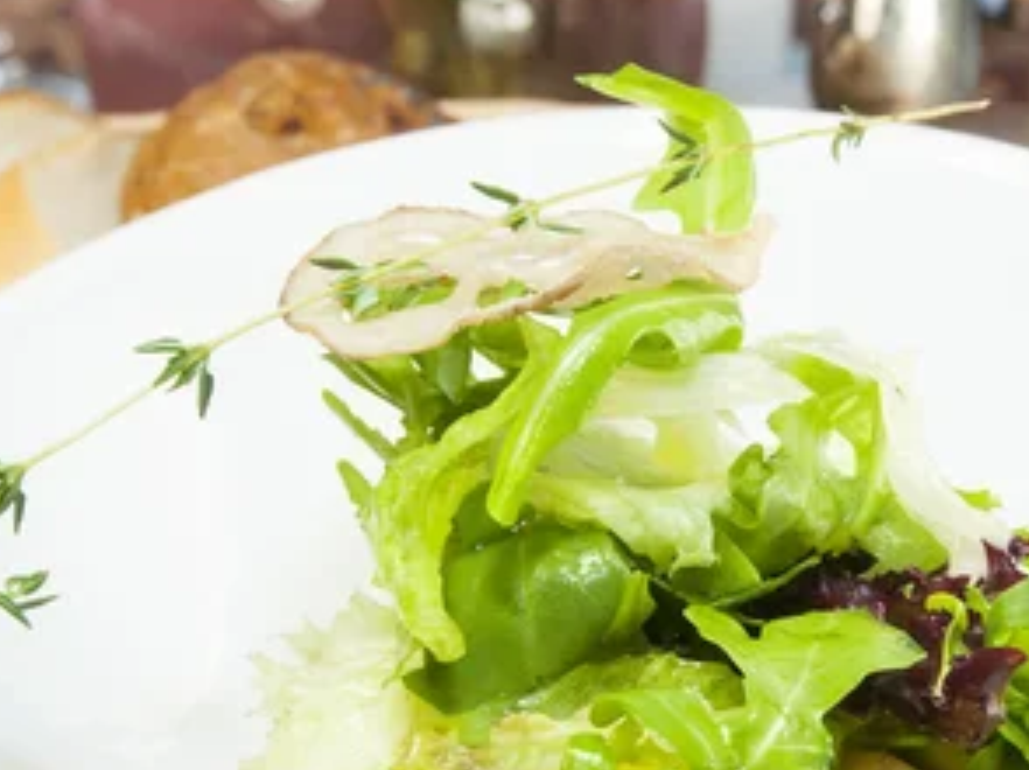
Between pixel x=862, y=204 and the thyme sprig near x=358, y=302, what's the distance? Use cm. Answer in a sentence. The 3D distance between pixel x=862, y=204 and the thyme sprig near x=358, y=302 comes to 14.5 cm.
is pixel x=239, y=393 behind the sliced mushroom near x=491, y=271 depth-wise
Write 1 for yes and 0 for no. 1
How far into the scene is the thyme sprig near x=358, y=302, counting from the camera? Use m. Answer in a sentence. The distance between the lens and the thyme sprig near x=358, y=302 is 0.421 m.
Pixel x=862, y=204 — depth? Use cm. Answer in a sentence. Measured from the camera, pixel x=862, y=204 is 54.6 cm away.
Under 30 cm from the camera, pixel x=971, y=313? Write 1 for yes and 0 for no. 0
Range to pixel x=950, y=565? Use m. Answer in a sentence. The camera sees pixel x=950, y=565 at a depth of 0.438 m.
